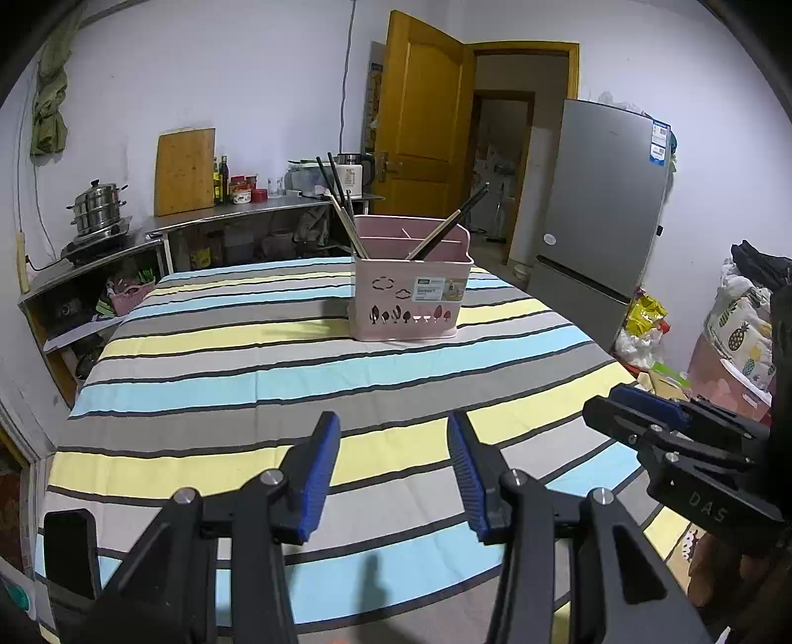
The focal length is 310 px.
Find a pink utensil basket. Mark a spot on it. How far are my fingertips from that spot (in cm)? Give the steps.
Where the fingertips would meet: pixel (391, 419), depth ~ 13.1 cm
Pink utensil basket: pixel (411, 293), depth ~ 36.8 cm
Ahead = object depth - fingertip depth = 36.8 - 13.1 = 23.7 cm
Right of the fingertips ~ 2.4 cm
Down from the fingertips ~ -9.2 cm
Distance = sqrt(ahead**2 + right**2 + down**2) = sqrt(23.7**2 + 2.4**2 + (-9.2)**2) = 25.5 cm
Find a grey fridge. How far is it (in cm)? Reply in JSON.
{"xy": [599, 208], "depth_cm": 93.2}
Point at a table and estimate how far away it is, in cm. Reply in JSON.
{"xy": [248, 387], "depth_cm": 28.9}
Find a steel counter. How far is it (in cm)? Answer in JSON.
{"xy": [238, 213], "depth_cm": 105.9}
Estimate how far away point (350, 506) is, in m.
0.201
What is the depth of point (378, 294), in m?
0.361
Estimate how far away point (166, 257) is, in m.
0.925
